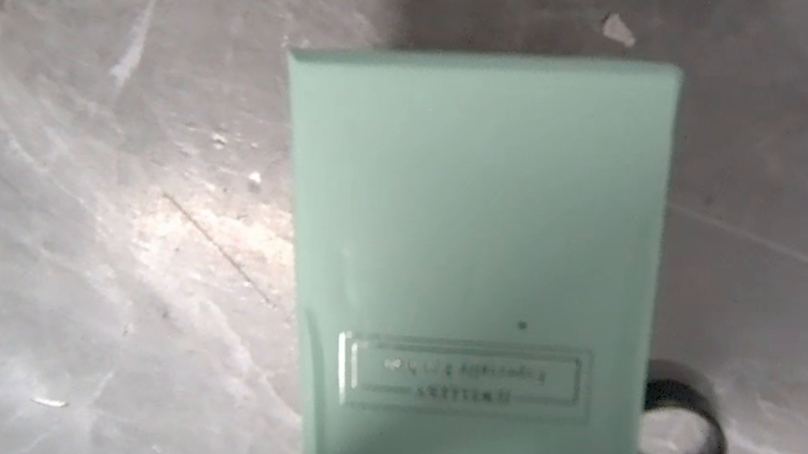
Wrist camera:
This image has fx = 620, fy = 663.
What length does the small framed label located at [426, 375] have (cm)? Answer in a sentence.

The actual length of the small framed label located at [426, 375] is close to 3.4cm.

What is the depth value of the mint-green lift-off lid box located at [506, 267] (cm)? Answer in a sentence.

Seen from the camera, the mint-green lift-off lid box located at [506, 267] lies at a depth of 8.0cm.

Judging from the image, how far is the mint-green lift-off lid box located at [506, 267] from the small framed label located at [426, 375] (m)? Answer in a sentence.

Between the mint-green lift-off lid box located at [506, 267] and the small framed label located at [426, 375], the distance is 0.018m.

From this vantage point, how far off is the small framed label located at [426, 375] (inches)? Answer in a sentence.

The small framed label located at [426, 375] is at a depth of 3.3in.

